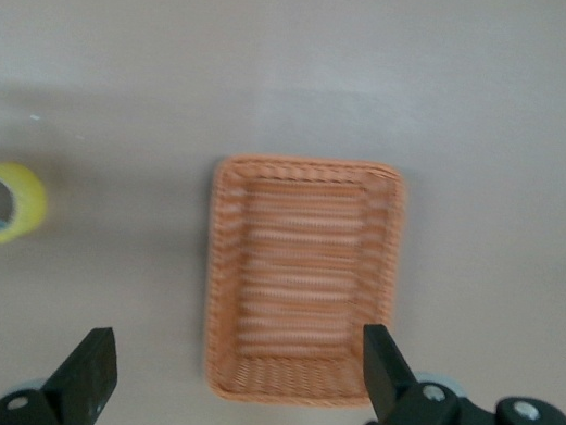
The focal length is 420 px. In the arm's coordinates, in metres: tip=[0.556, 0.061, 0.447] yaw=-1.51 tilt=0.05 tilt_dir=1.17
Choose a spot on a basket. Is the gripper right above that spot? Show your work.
Basket: pixel (304, 229)
Where the gripper would land: (270, 192)
Error right in the image ≈ 0.049 m
Error up in the image ≈ -0.055 m
Image right, in the arm's axes = (cos(yaw), sin(yaw)) = (cos(-1.51), sin(-1.51)) = (0.061, -0.998)
Image up, in the arm's axes = (-sin(yaw), cos(yaw)) = (0.998, 0.061)
Move = error right * image right + error up * image up = 0.049 * (0.061, -0.998) + (-0.055) * (0.998, 0.061) = (-0.052, -0.052) m
Target = tip + move = (0.556, 0.061) + (-0.052, -0.052) = (0.504, 0.009) m
Length of the move = sqrt((-0.052)^2 + (-0.052)^2) = 0.074 m
Lined up (within 0.02 m)? 0.074 >= 0.02, so no
